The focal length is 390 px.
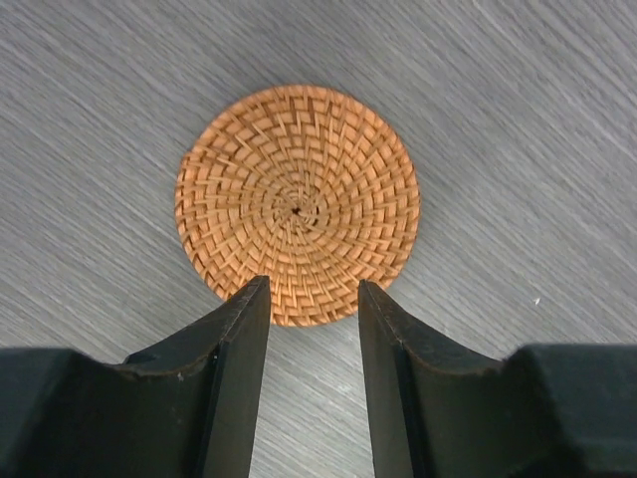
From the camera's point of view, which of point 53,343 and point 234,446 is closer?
point 234,446

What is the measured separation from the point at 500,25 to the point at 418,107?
47 mm

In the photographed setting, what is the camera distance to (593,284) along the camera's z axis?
0.191 m

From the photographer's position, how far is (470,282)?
0.188 meters

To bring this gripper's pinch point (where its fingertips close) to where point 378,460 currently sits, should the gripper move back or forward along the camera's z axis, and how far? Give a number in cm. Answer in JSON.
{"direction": "back", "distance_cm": 5.1}

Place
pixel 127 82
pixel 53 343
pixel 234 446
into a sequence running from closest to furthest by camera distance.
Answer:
pixel 234 446, pixel 127 82, pixel 53 343

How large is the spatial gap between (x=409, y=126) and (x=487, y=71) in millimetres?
40

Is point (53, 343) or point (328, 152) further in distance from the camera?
point (53, 343)

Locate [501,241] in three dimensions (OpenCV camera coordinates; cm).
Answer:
(8.6, 0.0, 18.4)

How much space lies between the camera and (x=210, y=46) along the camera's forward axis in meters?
0.160

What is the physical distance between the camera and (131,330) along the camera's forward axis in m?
0.188

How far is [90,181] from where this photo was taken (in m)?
0.170

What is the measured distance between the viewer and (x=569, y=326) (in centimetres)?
19.6

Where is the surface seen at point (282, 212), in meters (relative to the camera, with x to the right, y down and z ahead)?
(-0.016, -0.012, 0.172)

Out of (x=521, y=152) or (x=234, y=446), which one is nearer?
(x=234, y=446)

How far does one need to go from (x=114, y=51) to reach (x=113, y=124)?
0.097 ft

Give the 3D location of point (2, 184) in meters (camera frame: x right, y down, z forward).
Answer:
(-0.139, -0.024, 0.169)

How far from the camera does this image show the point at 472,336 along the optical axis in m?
0.196

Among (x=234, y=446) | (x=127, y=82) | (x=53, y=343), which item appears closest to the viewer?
(x=234, y=446)

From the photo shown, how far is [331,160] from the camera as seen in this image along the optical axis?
167mm

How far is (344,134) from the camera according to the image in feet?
0.540

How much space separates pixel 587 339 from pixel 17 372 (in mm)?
237

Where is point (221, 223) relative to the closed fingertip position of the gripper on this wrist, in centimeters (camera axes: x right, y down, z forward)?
(-4.1, -2.4, 2.3)

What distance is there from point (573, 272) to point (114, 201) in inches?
8.62

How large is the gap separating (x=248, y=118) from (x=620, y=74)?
0.163 metres

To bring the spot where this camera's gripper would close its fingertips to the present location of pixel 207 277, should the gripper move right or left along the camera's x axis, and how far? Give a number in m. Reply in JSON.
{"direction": "left", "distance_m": 0.048}

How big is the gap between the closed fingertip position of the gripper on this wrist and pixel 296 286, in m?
0.032
